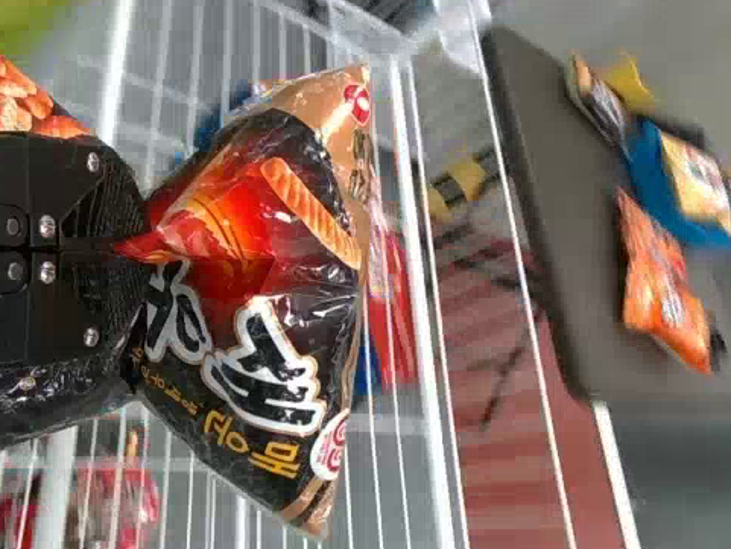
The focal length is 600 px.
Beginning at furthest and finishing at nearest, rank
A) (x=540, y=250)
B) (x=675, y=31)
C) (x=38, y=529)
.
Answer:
(x=675, y=31) > (x=540, y=250) > (x=38, y=529)

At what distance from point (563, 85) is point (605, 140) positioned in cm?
15.6

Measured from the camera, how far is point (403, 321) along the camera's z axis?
1.573 feet

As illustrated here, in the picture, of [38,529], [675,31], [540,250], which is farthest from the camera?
[675,31]

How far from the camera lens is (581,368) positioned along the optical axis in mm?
951

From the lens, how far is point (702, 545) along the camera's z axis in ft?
8.497

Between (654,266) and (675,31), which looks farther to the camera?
(675,31)

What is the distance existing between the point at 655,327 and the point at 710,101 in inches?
34.27

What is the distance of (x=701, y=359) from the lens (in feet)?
3.689

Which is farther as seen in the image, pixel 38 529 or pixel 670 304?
pixel 670 304

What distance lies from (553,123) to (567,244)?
0.293m

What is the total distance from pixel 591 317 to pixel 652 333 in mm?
152

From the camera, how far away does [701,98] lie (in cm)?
158.6

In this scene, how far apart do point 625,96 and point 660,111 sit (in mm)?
167

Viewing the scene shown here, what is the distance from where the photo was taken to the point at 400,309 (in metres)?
0.481

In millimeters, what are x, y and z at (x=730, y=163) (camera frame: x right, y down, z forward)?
(1124, -344, 1843)

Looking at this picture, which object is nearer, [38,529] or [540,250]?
[38,529]

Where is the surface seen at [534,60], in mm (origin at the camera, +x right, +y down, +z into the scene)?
(361, -461, 1267)

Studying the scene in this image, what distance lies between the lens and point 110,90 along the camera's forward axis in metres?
0.352

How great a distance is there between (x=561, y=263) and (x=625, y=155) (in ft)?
1.623

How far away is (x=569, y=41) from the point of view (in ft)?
5.108

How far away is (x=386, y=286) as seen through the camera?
48.3cm

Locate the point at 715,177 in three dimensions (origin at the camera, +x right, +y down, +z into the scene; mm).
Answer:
(781, -219, 1339)
